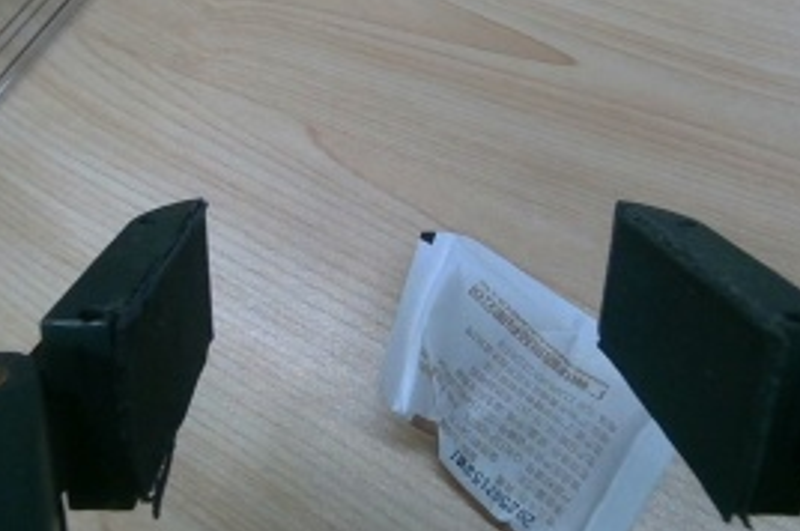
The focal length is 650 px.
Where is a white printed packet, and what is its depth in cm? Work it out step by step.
Location: (556, 448)
Edge pixels: (408, 283), (638, 513)
Size in the image = √((638 − 408)² + (513 − 283)²) = 325 px
True size ≈ 6.3 cm
Distance = focal length × true size / size in the image = 650 × 6.3 / 325 = 12.6 cm
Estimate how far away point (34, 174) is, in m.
0.176
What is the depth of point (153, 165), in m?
0.174
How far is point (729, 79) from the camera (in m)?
0.171
